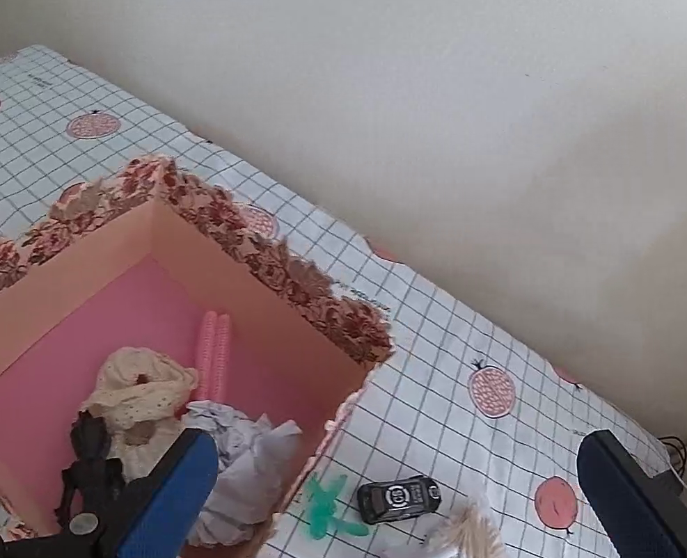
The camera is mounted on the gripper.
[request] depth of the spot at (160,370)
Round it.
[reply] 0.29 m
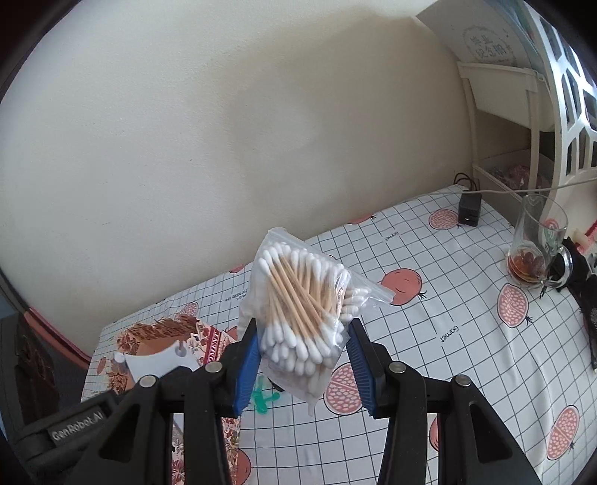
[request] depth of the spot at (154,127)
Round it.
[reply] 0.34 m
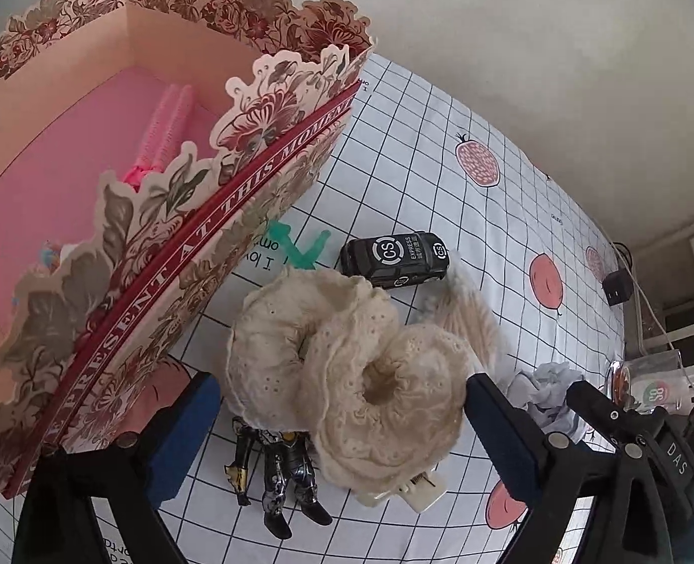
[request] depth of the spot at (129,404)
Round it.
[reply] 0.12 m
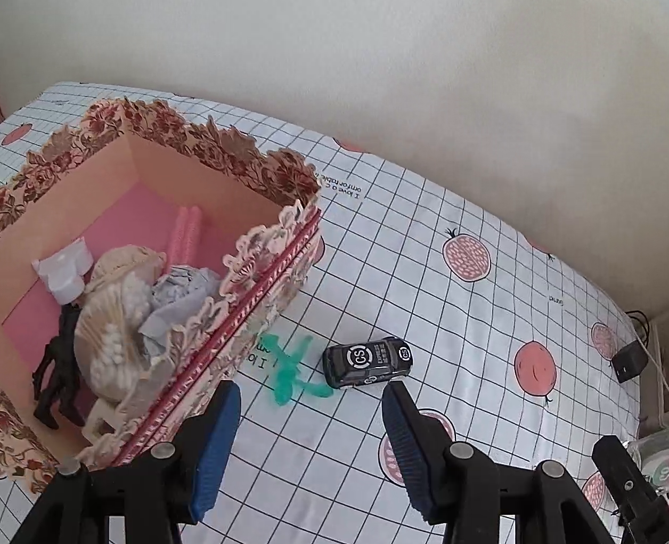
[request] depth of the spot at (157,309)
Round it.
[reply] 0.16 m
